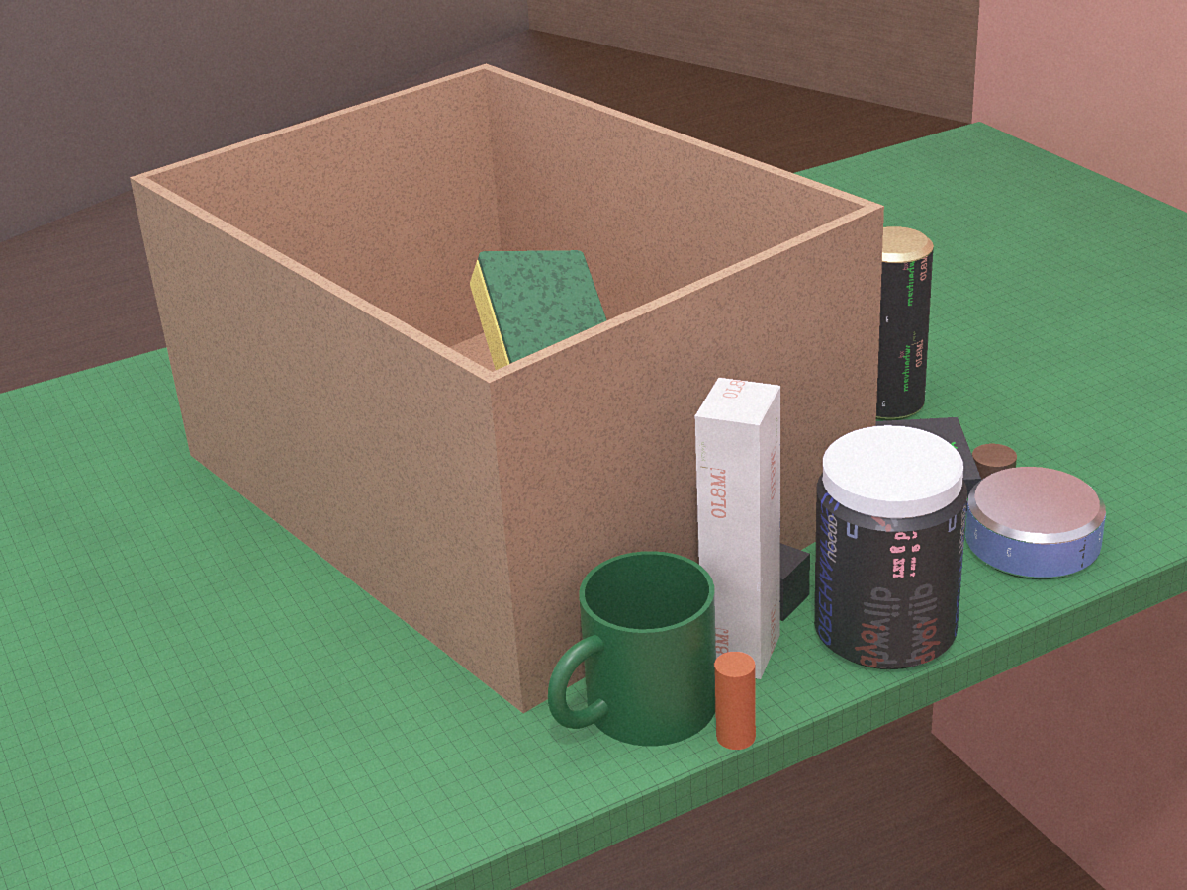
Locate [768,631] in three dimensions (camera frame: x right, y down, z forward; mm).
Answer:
(102, 109, 968)

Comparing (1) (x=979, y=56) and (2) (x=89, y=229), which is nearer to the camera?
(1) (x=979, y=56)

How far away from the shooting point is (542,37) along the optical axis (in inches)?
185.22

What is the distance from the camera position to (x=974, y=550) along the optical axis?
105.3 cm

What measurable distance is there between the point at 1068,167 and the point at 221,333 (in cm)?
88.1

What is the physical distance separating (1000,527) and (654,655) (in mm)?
266

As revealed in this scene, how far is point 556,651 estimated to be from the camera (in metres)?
0.95

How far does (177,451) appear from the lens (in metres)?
1.23

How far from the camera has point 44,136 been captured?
368.1cm

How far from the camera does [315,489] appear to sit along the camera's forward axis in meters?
1.07

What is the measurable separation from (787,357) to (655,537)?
13.5 centimetres

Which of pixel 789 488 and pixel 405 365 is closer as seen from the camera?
pixel 405 365

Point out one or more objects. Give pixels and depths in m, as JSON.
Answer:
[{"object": "cylinder", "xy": [735, 700], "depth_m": 0.900}, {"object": "mug", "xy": [643, 665], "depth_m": 0.894}]

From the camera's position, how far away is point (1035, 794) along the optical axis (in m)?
1.98

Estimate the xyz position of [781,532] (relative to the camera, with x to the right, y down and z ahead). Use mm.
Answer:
(120, 56, 1055)

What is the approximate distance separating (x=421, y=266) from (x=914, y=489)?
516 millimetres

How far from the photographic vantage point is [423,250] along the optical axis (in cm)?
128.3
